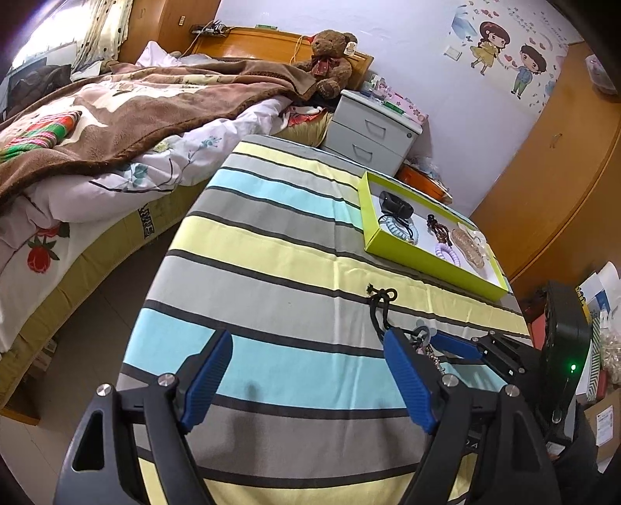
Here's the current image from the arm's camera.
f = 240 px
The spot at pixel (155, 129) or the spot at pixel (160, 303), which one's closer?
The spot at pixel (160, 303).
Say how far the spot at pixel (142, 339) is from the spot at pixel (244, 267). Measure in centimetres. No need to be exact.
10 centimeters.
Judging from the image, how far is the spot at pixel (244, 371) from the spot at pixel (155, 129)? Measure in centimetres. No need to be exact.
52 centimeters.
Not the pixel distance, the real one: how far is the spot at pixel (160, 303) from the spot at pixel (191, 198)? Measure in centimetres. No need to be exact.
45 centimeters.
